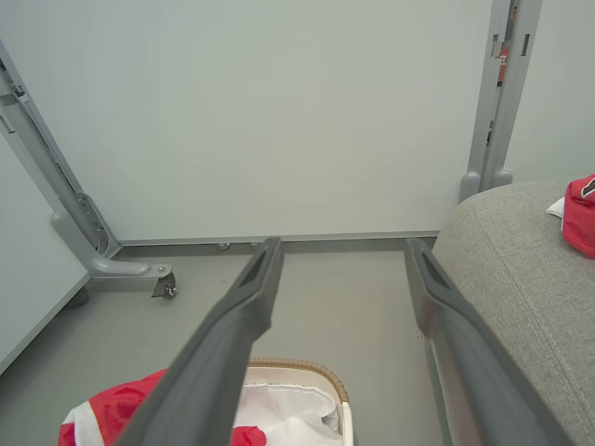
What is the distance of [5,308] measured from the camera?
0.626 m

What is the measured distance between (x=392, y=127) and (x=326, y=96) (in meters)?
0.150

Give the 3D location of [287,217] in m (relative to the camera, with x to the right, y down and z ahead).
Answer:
(-0.023, -0.013, 0.787)

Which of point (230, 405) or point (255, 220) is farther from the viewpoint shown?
point (255, 220)

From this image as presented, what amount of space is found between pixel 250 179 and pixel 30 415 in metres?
0.636

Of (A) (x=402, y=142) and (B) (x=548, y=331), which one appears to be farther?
(A) (x=402, y=142)

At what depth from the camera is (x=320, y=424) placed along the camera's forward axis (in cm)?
42.9

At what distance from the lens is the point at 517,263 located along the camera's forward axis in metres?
0.278

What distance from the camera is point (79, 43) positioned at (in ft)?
2.064

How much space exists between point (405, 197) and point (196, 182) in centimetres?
50.7

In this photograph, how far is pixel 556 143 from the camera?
0.565m

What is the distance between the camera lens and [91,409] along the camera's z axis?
1.234ft

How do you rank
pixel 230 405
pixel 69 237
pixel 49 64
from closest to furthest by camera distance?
pixel 230 405
pixel 49 64
pixel 69 237

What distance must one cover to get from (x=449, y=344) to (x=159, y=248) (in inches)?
41.52

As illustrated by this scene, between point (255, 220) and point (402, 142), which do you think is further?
point (255, 220)

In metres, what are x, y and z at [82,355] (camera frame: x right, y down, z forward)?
(-0.473, 0.293, 0.713)

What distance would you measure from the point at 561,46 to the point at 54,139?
1088mm

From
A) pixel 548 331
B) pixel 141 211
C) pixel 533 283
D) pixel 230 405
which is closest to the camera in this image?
pixel 230 405

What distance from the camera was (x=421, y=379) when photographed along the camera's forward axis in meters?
0.517

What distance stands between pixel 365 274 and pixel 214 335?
712mm

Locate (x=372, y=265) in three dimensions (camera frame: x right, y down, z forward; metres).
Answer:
(0.196, 0.111, 0.774)

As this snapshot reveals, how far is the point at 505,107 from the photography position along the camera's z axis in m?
0.553

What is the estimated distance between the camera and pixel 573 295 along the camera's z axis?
226mm
